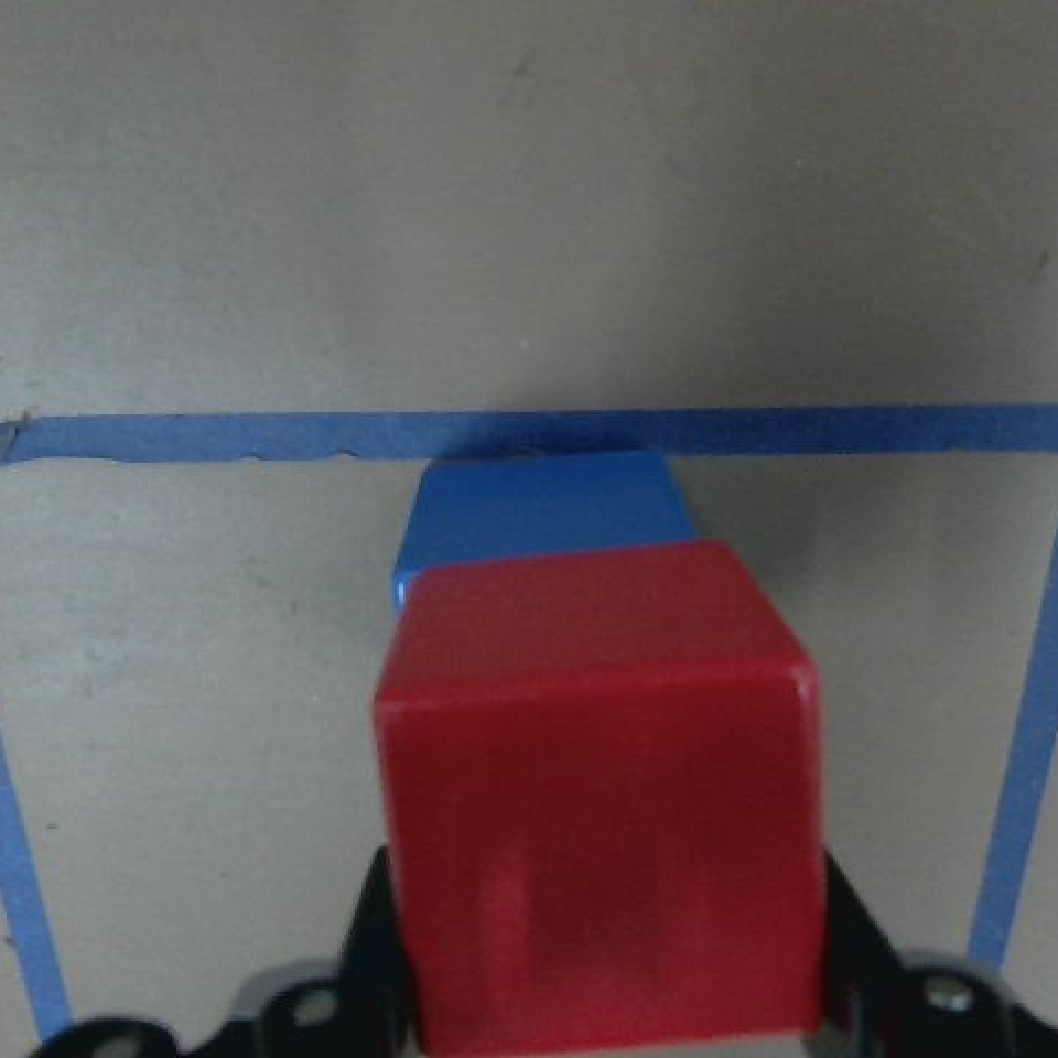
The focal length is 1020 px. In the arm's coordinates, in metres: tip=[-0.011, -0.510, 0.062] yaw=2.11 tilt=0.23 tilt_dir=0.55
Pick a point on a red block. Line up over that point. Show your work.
Red block: at (596, 803)
Where the gripper would land: (576, 689)
Offset right in the image: about -0.002 m
Offset up in the image: about 0.037 m (measured in the arm's xy plane; from this camera angle, the point appears below the landing spot)
Image right, in the arm's axes = (cos(yaw), sin(yaw)) = (cos(2.11), sin(2.11)) = (-0.513, 0.858)
Image up, in the arm's axes = (-sin(yaw), cos(yaw)) = (-0.858, -0.513)
Move = offset right * image right + offset up * image up = -0.002 * (-0.513, 0.858) + 0.037 * (-0.858, -0.513) = (-0.031, -0.021) m
New position = tip + move = (-0.011, -0.510) + (-0.031, -0.021) = (-0.042, -0.531) m
Distance to move = sqrt((-0.031)^2 + (-0.021)^2) = 0.037 m
Lined up before moving (within 0.02 m)? 0.037 >= 0.02, so no
